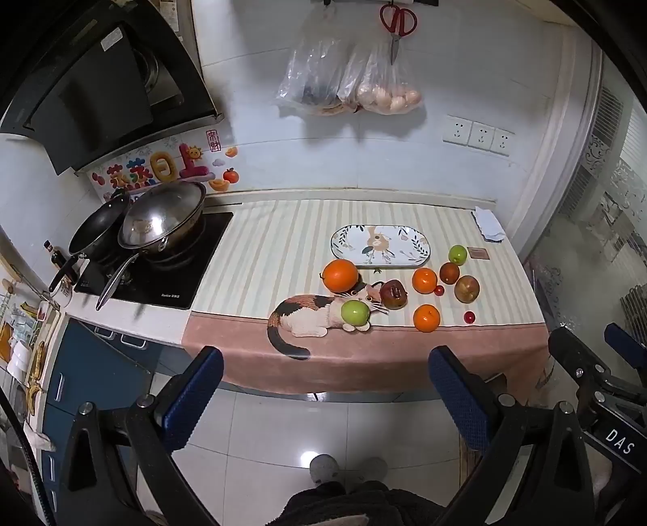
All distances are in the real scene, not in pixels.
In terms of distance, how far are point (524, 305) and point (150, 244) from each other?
1008 mm

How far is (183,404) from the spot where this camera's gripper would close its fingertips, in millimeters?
80

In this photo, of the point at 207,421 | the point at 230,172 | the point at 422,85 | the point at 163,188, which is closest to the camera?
the point at 422,85

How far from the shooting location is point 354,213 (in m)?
0.770

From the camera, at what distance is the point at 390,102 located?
48.6 centimetres

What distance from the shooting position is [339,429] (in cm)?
100.3

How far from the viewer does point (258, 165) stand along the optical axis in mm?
739

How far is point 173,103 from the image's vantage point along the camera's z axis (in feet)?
1.507

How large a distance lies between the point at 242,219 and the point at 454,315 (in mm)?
695

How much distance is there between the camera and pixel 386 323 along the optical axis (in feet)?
1.729

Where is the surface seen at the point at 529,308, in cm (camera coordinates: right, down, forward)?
(56.9, 9.5, 51.7)

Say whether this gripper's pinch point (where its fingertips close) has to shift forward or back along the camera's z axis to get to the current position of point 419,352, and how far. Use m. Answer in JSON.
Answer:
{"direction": "forward", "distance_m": 0.347}

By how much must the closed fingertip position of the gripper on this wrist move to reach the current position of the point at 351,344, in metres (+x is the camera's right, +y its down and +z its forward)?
(0.053, 0.109, 0.371)

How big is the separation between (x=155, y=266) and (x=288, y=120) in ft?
1.993

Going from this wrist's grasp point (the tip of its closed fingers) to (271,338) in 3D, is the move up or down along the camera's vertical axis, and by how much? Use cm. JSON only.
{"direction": "down", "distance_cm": 10.1}

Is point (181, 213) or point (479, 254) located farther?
point (479, 254)

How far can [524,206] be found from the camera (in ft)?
1.998

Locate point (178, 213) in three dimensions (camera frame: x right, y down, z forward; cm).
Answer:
(-40.0, -16.7, 57.5)

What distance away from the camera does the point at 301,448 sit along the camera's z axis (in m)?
0.950

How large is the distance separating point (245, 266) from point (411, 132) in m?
0.618

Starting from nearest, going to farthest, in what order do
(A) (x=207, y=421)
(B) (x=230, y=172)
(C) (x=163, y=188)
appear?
(C) (x=163, y=188) < (B) (x=230, y=172) < (A) (x=207, y=421)

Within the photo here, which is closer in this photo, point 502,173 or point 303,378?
point 303,378

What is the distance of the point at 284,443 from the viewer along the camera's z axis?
96.4cm

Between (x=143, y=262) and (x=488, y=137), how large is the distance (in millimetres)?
1198

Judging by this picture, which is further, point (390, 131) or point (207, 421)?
point (207, 421)

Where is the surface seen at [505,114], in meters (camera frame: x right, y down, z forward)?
(0.548, -0.489, 0.484)

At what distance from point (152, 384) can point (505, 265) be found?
180.3 cm
